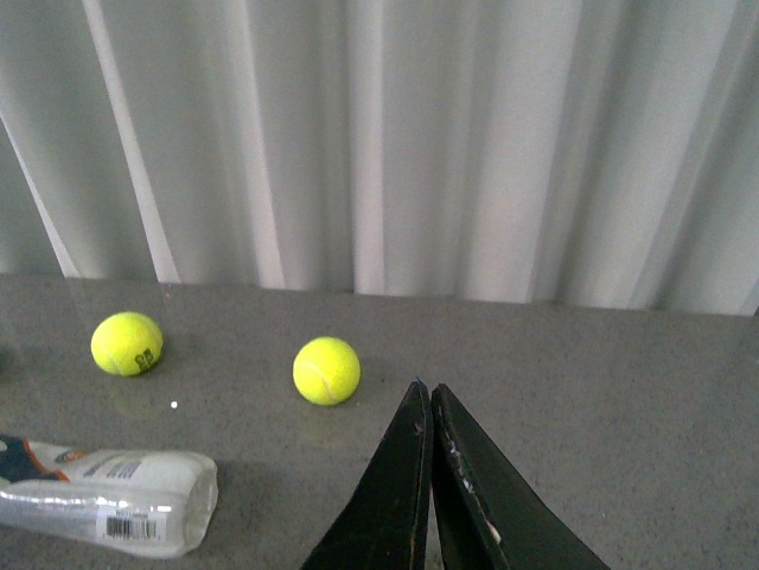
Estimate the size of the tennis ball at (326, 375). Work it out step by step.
Real size ≈ 6.7 cm
Endpoints: (326, 337), (326, 405)
Apparent size = 405 - 337 = 68 px
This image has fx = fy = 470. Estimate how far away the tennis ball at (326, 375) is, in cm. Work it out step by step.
Distance = focal length × real size / apparent size = 470 × 6.7 / 68 = 46.3 cm
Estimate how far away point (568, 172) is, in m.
0.59
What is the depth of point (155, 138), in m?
0.58
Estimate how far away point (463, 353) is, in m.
0.57
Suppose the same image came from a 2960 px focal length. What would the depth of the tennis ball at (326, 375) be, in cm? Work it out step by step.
Distance = focal length × real size / apparent size = 2960 × 6.7 / 68 = 291.6 cm
